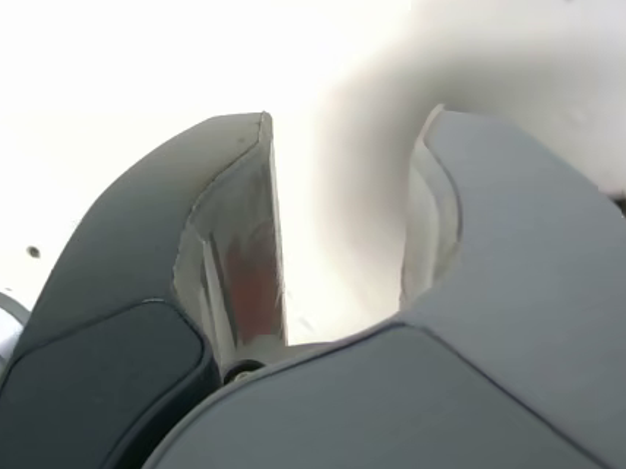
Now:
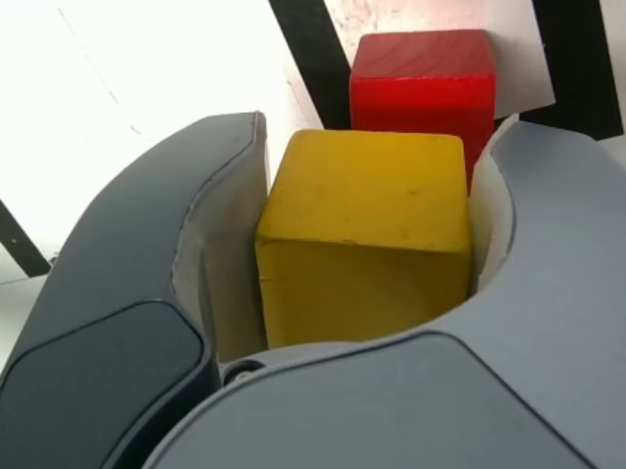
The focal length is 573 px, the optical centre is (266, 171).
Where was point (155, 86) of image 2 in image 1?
[328, 296]
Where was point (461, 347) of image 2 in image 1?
on the gripper
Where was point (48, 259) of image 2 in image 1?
hidden
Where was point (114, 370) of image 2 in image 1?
on the gripper
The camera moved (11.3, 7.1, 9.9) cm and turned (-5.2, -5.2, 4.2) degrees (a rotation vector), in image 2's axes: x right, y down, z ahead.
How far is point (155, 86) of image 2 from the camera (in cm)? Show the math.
In image 1: (328, 296)
Lens distortion: small
With the camera's turn undone = (328, 296) rotated by (5.2, 5.2, -4.2) degrees = (387, 237)
Parallax in x = 387 - 155 = 232 px
Pixels from centre = 387 - 266 = 121 px
Depth = (focal length * move right - pixels from centre * move ahead) / parallax = (573 * 11.3 - 121 * 9.9) / 232 = (6474.9 - 1197.9) / 232 = 5277 / 232 = 22.7 cm
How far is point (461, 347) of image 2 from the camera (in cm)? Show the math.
In image 1: it moves with the camera, so can't triangulate
Estimated depth ~ 6.0 cm
